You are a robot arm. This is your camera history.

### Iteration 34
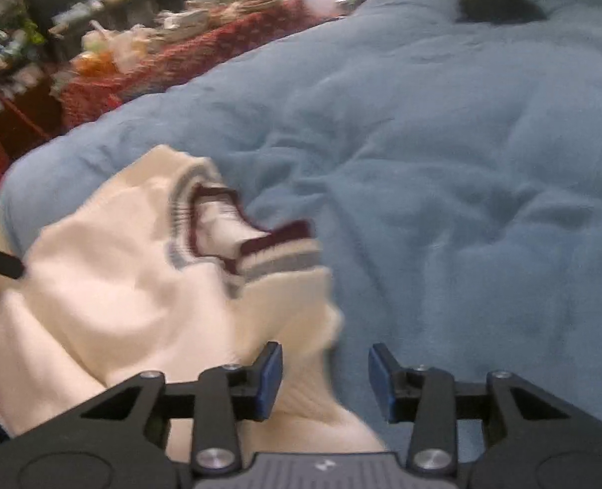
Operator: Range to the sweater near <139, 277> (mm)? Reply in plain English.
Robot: About 213 millimetres from the camera.
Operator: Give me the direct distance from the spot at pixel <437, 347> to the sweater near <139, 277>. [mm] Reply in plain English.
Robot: Roughly 182 millimetres in a straight line.
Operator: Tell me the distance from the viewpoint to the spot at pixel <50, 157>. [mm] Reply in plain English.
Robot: Somewhere near 428 millimetres.
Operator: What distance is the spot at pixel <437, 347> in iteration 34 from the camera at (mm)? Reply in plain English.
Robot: The camera is 191 millimetres from the spot at pixel <437, 347> in iteration 34.

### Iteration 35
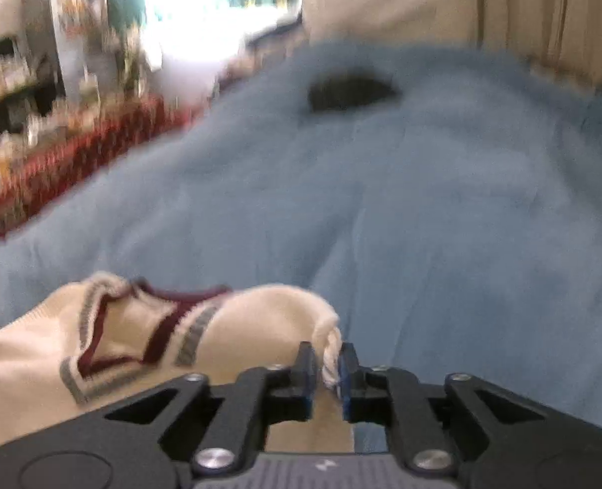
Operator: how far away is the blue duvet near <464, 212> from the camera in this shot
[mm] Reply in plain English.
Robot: Close to 410 millimetres.
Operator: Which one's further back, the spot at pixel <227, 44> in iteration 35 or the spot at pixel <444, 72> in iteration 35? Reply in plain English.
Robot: the spot at pixel <227, 44> in iteration 35
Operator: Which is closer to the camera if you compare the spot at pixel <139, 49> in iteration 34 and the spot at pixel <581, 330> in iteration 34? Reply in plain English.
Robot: It looks like the spot at pixel <581, 330> in iteration 34 is nearer.
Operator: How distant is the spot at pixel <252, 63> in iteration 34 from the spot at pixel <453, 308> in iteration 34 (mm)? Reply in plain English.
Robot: 585 millimetres or so.
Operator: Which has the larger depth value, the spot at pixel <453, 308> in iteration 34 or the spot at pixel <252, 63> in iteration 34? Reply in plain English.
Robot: Farther: the spot at pixel <252, 63> in iteration 34
